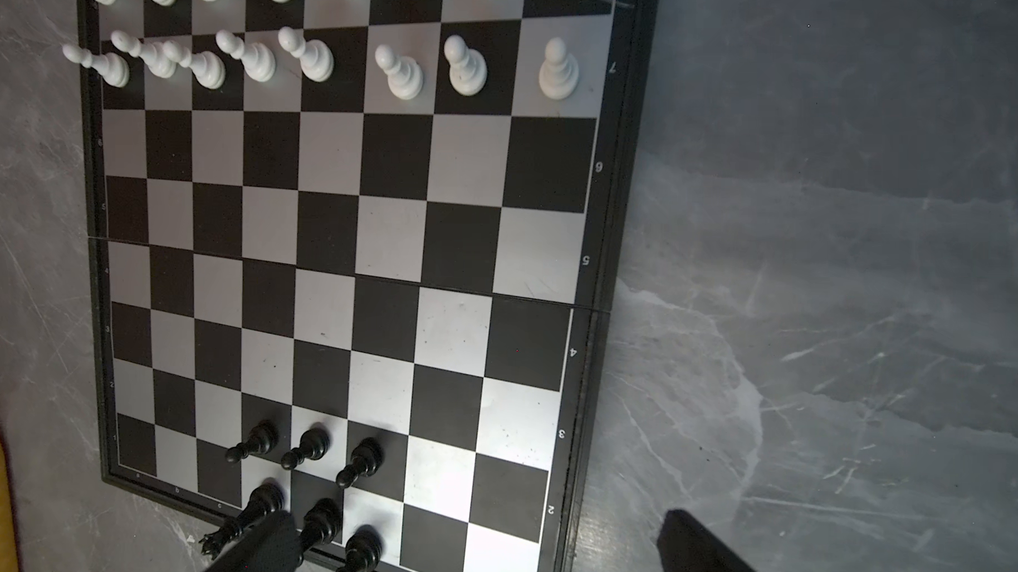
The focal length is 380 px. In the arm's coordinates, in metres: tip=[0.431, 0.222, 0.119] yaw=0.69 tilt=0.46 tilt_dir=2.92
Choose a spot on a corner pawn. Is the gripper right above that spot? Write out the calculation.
Corner pawn: pixel (108, 65)
Going straight down, the gripper lands at: (525, 412)
Error right in the image ~ -0.232 m
Error up in the image ~ 0.168 m
Image right, in the arm's axes = (cos(yaw), sin(yaw)) = (cos(0.69), sin(0.69)) = (0.771, 0.637)
Image up, in the arm's axes = (-sin(yaw), cos(yaw)) = (-0.637, 0.771)
Move = error right * image right + error up * image up = -0.232 * (0.771, 0.637) + 0.168 * (-0.637, 0.771) = (-0.286, -0.018) m
Target = tip + move = (0.431, 0.222) + (-0.286, -0.018) = (0.145, 0.204) m
Length of the move = sqrt((-0.286)**2 + (-0.018)**2) = 0.287 m
Lined up (within 0.02 m)? 0.287 >= 0.02, so no
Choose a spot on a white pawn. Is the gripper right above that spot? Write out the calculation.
White pawn: pixel (313, 53)
Going straight down, the gripper lands at: (525, 412)
Error right in the image ~ -0.096 m
Error up in the image ~ 0.153 m
Image right, in the arm's axes = (cos(yaw), sin(yaw)) = (cos(0.69), sin(0.69)) = (0.771, 0.637)
Image up, in the arm's axes = (-sin(yaw), cos(yaw)) = (-0.637, 0.771)
Move = error right * image right + error up * image up = -0.096 * (0.771, 0.637) + 0.153 * (-0.637, 0.771) = (-0.171, 0.057) m
Target = tip + move = (0.431, 0.222) + (-0.171, 0.057) = (0.260, 0.279) m
Length of the move = sqrt((-0.171)**2 + 0.057**2) = 0.180 m
Lined up (within 0.02 m)? 0.180 >= 0.02, so no
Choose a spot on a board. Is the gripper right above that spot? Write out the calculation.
Board: pixel (353, 252)
Going straight down, the gripper lands at: (525, 412)
Error right in the image ~ -0.087 m
Error up in the image ~ 0.069 m
Image right, in the arm's axes = (cos(yaw), sin(yaw)) = (cos(0.69), sin(0.69)) = (0.771, 0.637)
Image up, in the arm's axes = (-sin(yaw), cos(yaw)) = (-0.637, 0.771)
Move = error right * image right + error up * image up = -0.087 * (0.771, 0.637) + 0.069 * (-0.637, 0.771) = (-0.111, -0.002) m
Target = tip + move = (0.431, 0.222) + (-0.111, -0.002) = (0.320, 0.220) m
Length of the move = sqrt((-0.111)**2 + (-0.002)**2) = 0.111 m
Lined up (within 0.02 m)? 0.111 >= 0.02, so no
